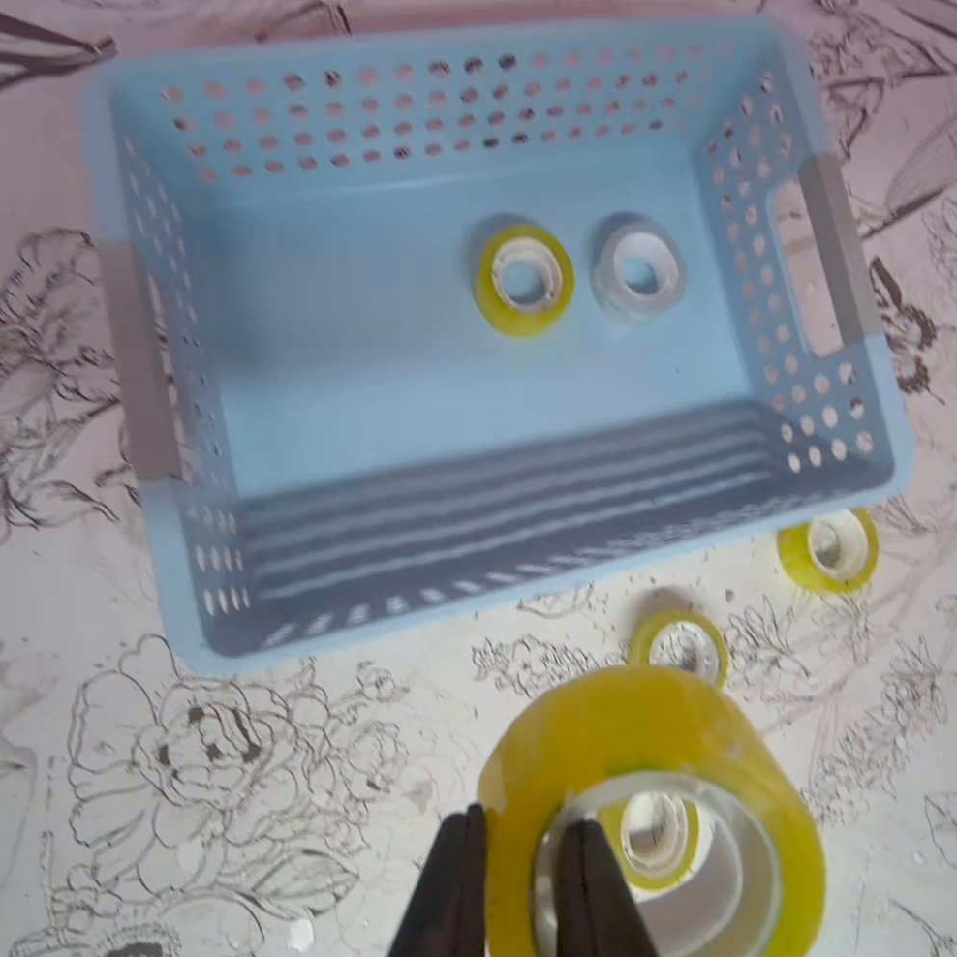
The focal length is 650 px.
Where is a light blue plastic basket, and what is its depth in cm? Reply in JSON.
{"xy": [391, 468], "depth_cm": 31.1}
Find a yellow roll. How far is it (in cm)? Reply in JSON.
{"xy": [624, 734], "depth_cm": 9.1}
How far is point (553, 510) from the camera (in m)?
0.323
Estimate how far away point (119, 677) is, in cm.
27.9
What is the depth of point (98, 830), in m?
0.270
